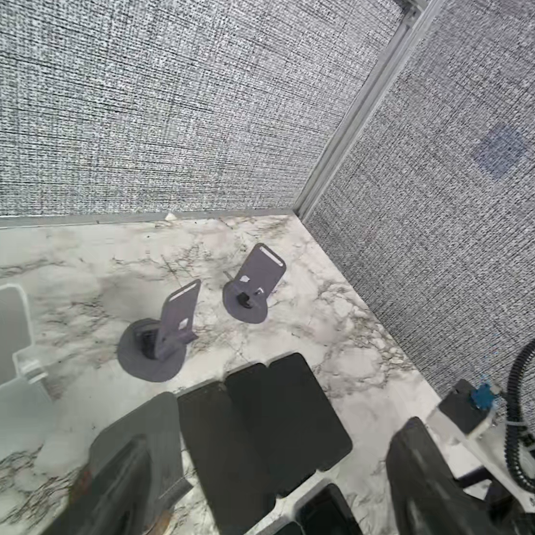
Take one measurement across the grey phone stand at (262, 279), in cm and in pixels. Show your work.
Real size: about 12.1 cm
Endpoints: (234, 316), (279, 257)
Size in pixels = sqrt((279 - 234)^2 + (316 - 257)^2) = 74 px
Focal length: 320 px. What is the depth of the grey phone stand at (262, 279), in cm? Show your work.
Depth = focal length * real size / size in pixels = 320 * 12.1 / 74 = 52.3 cm
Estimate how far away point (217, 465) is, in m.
0.354
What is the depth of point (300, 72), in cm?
58.9
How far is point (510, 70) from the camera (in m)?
0.538
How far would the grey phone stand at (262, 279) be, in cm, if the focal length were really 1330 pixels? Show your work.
Depth = focal length * real size / size in pixels = 1330 * 12.1 / 74 = 217.5 cm
